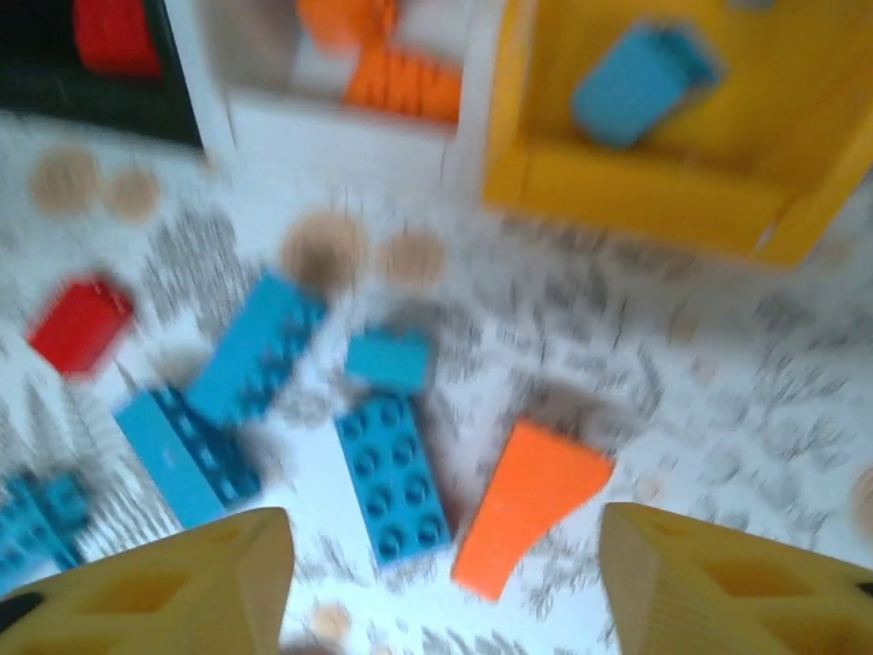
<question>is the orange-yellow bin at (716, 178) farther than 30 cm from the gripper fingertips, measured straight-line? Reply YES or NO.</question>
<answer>NO</answer>
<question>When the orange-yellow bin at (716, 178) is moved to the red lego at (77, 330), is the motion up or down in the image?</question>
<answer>Down</answer>
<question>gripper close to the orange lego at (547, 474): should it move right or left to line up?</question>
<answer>Right</answer>
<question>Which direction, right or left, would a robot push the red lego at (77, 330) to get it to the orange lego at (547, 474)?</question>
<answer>Right</answer>
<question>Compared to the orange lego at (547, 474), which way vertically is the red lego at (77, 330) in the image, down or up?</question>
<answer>Up</answer>
